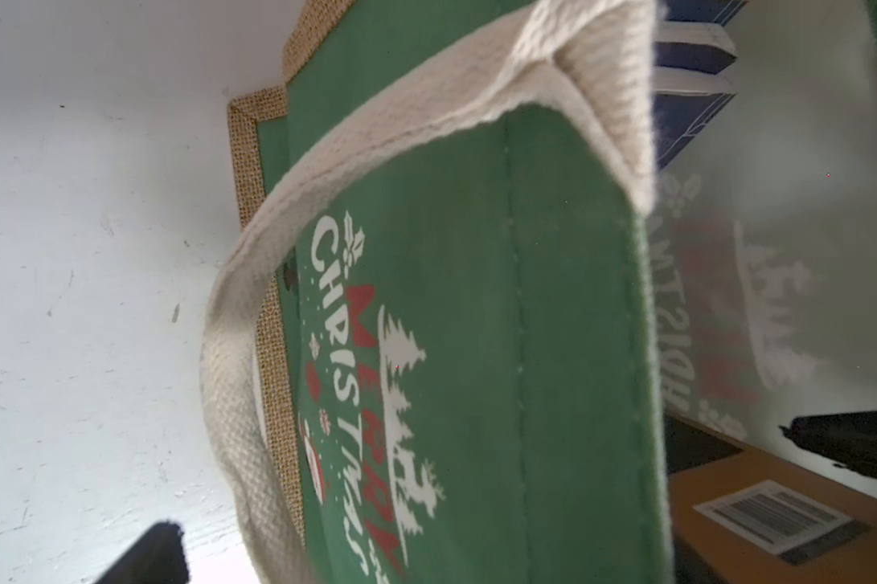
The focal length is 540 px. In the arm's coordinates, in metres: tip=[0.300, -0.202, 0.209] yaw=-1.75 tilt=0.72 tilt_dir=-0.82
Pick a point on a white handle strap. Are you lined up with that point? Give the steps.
White handle strap: pixel (563, 55)
Spot straight below the gripper: (221, 383)
Gap right in the image ≈ 0.010 m
Gap up in the image ≈ 0.073 m
Image right, in the arm's axes = (cos(yaw), sin(yaw)) = (cos(-1.75), sin(-1.75)) = (-0.178, -0.984)
Image up, in the arm's axes = (-sin(yaw), cos(yaw)) = (0.984, -0.178)
Move = gap right × image right + gap up × image up = 0.010 × (-0.178, -0.984) + 0.073 × (0.984, -0.178) = (0.070, -0.023) m
Goal = tip + move = (0.300, -0.202) + (0.070, -0.023) = (0.370, -0.225) m
Distance to move = √(0.070² + (-0.023)²) = 0.074 m
Lined up (within 0.02 m)? 0.074 ≥ 0.02, so no
